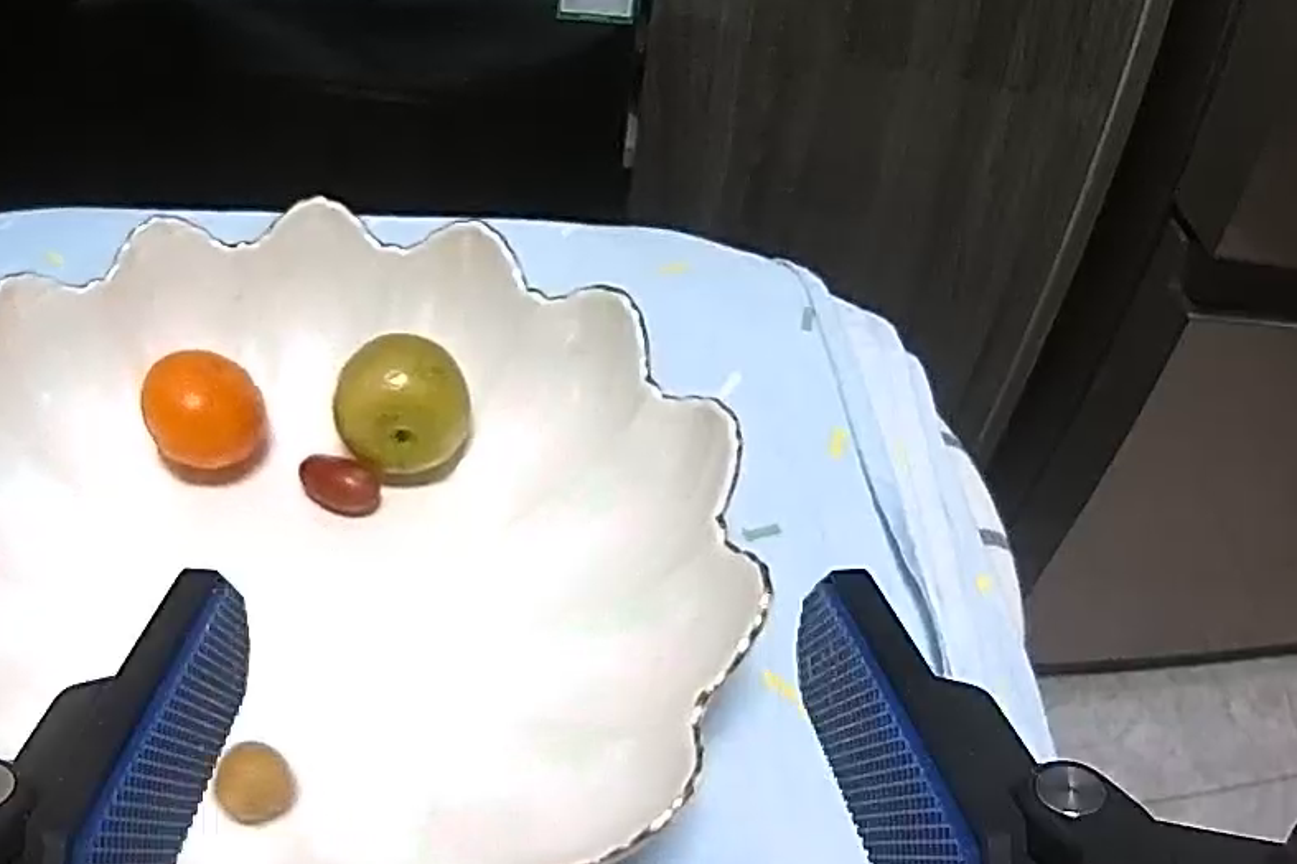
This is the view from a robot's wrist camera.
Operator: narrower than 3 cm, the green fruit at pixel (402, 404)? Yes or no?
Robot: No.
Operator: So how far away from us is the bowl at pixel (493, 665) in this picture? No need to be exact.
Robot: About 30 cm.
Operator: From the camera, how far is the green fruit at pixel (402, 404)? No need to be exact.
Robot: About 33 cm.
